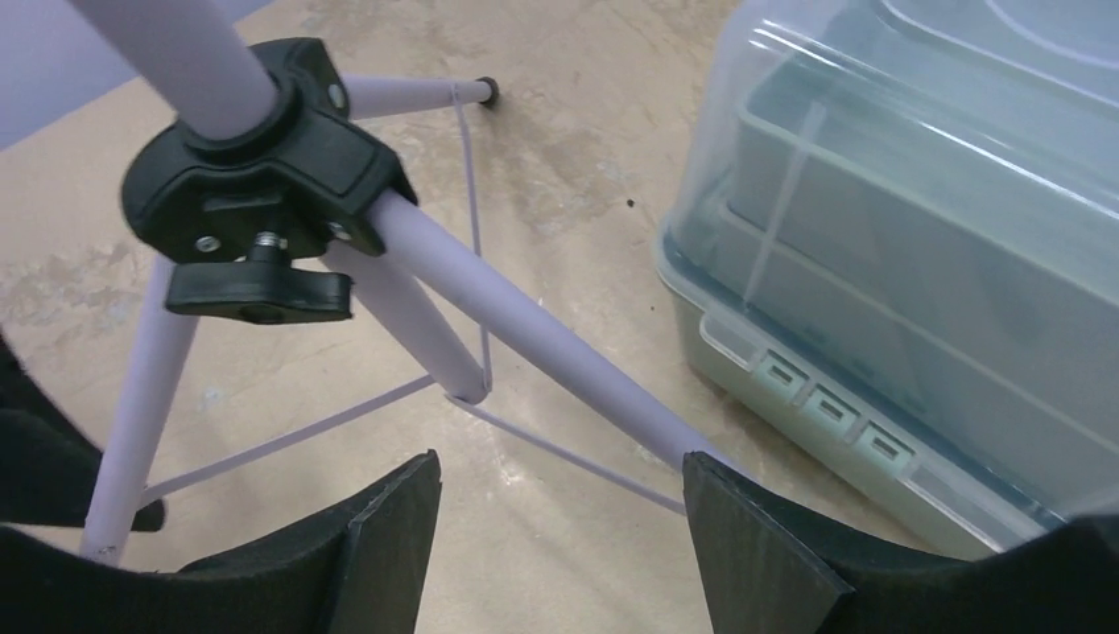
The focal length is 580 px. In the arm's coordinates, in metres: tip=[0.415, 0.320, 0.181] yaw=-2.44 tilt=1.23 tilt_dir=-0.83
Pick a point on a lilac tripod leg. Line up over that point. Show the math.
Lilac tripod leg: at (165, 336)
Going straight down, the gripper lands at: (600, 549)
Offset right in the picture ≈ -0.105 m
Offset up in the picture ≈ 0.034 m
Picture right, in the arm's axes = (cos(yaw), sin(yaw)) = (cos(-2.44), sin(-2.44)) = (-0.764, -0.645)
Picture up, in the arm's axes = (-sin(yaw), cos(yaw)) = (0.645, -0.764)
Move = offset right × picture right + offset up × picture up = -0.105 × (-0.764, -0.645) + 0.034 × (0.645, -0.764) = (0.102, 0.042) m
New position = tip + move = (0.415, 0.320) + (0.102, 0.042) = (0.517, 0.362) m
Distance to move = √(0.102² + 0.042²) = 0.110 m
Lined up to begin with (within 0.02 m)? 0.110 ≥ 0.02, so no
